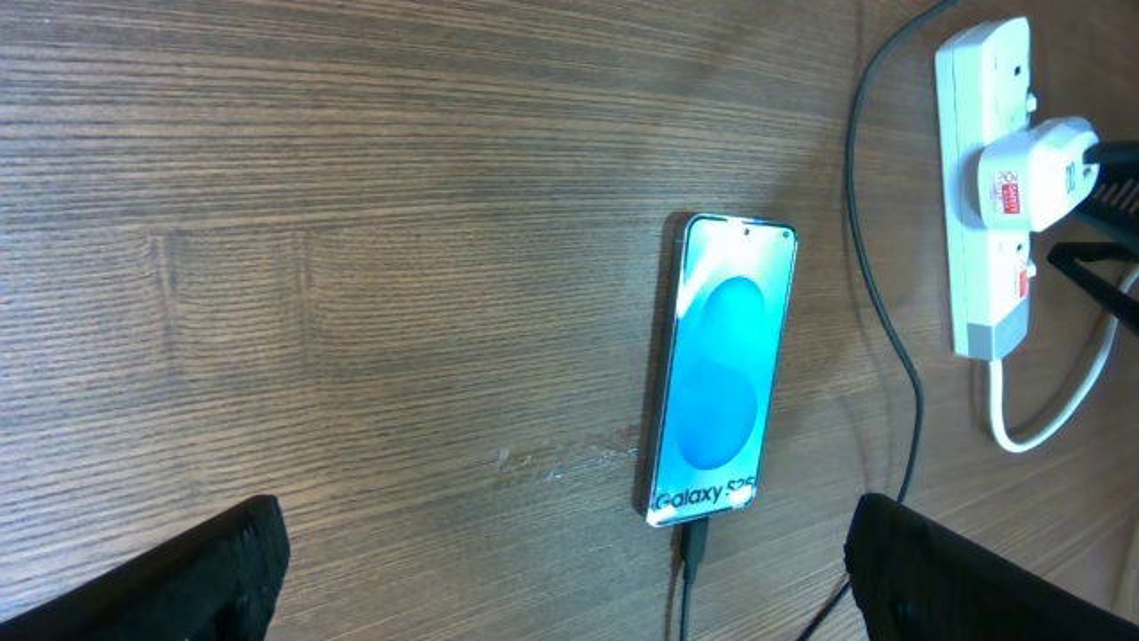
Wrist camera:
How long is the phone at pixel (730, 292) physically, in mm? 145
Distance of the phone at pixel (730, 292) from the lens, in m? 0.264
